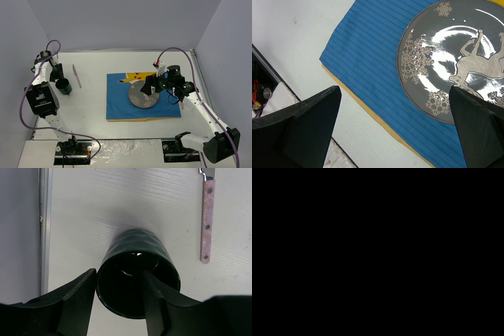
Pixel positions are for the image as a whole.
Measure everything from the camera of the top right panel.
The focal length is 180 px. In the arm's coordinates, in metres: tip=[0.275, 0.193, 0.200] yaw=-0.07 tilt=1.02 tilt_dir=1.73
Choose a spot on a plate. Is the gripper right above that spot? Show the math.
Plate: at (432, 32)
Going straight down, the gripper lands at: (431, 87)
Offset right in the picture ≈ 0.004 m
Offset up in the picture ≈ 0.100 m
Picture right, in the arm's axes = (cos(yaw), sin(yaw)) = (cos(-0.07), sin(-0.07)) = (0.998, -0.070)
Picture up, in the arm's axes = (-sin(yaw), cos(yaw)) = (0.070, 0.998)
Move = offset right · picture right + offset up · picture up = 0.004 · (0.998, -0.070) + 0.100 · (0.070, 0.998) = (0.011, 0.100) m
Target = tip + move = (0.275, 0.193) + (0.011, 0.100) = (0.286, 0.293) m
Distance to move = √(0.011² + 0.100²) = 0.101 m
Lined up (within 0.02 m)? 0.101 ≥ 0.02, so no
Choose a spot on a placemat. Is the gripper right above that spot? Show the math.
Placemat: at (372, 36)
Going straight down, the gripper lands at: (431, 87)
Offset right in the picture ≈ -0.121 m
Offset up in the picture ≈ 0.106 m
Picture right, in the arm's axes = (cos(yaw), sin(yaw)) = (cos(-0.07), sin(-0.07)) = (0.998, -0.070)
Picture up, in the arm's axes = (-sin(yaw), cos(yaw)) = (0.070, 0.998)
Move = offset right · picture right + offset up · picture up = -0.121 · (0.998, -0.070) + 0.106 · (0.070, 0.998) = (-0.113, 0.114) m
Target = tip + move = (0.275, 0.193) + (-0.113, 0.114) = (0.162, 0.307) m
Distance to move = √((-0.113)² + 0.114²) = 0.161 m
Lined up (within 0.02 m)? 0.161 ≥ 0.02, so no
